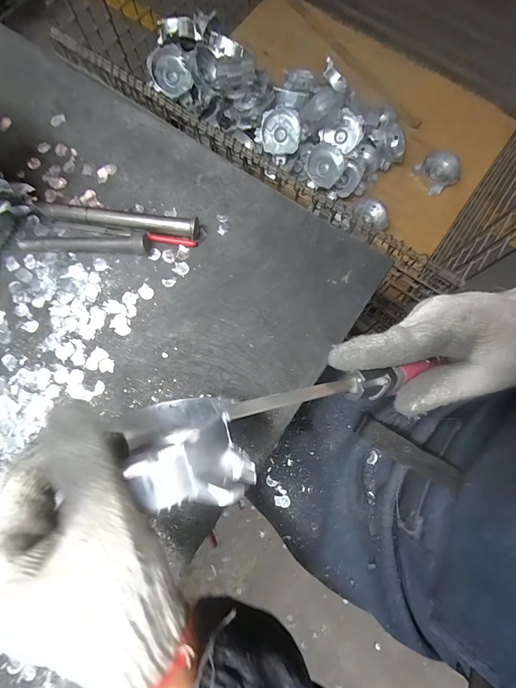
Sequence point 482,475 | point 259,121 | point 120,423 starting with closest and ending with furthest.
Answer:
point 482,475 → point 120,423 → point 259,121

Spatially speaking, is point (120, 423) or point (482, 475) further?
point (120, 423)

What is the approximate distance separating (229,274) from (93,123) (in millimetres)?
280

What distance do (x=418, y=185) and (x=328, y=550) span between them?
1193 mm

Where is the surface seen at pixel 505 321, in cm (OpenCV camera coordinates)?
(17.3, -1.6, 21.4)

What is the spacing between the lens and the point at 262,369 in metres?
0.337

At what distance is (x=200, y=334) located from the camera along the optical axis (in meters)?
0.346

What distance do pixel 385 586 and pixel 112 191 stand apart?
1.797ft

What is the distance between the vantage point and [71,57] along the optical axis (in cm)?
85.7

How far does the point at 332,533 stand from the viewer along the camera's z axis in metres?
0.333

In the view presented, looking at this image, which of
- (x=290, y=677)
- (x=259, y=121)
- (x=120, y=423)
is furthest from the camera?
(x=259, y=121)

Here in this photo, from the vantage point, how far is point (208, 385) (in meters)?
0.334

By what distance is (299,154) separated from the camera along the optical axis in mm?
1069

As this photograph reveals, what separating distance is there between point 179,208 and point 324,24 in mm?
1353

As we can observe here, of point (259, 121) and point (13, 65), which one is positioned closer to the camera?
point (13, 65)

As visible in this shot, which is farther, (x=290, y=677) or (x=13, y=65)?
(x=13, y=65)

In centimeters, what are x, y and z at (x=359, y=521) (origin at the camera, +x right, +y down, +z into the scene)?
(10.9, 19.0, 33.0)

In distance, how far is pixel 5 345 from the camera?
34.4 centimetres

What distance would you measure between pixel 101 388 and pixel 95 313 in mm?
86

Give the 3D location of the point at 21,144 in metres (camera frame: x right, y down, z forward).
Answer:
(-0.307, -0.259, 0.399)

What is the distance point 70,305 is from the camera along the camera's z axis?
0.352 m

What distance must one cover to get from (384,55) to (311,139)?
40.2cm

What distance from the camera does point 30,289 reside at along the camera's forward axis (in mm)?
355
